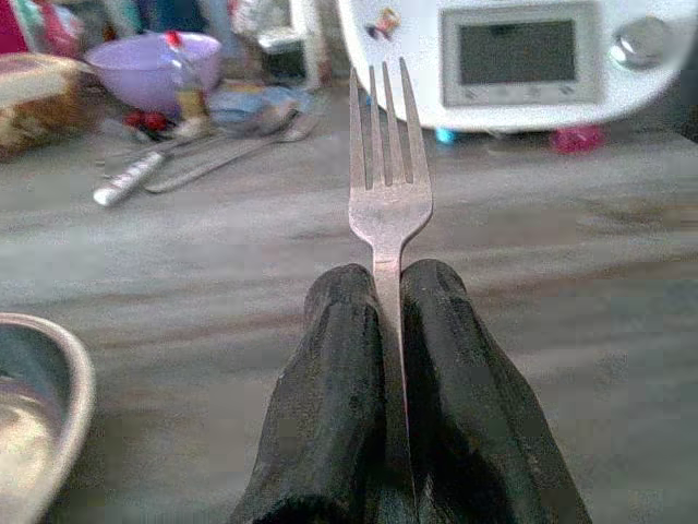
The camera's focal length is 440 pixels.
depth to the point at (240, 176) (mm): 352
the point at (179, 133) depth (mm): 424
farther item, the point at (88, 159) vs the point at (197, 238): point at (88, 159)
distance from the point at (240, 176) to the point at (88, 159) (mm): 160
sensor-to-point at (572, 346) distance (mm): 184
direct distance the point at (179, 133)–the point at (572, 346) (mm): 383
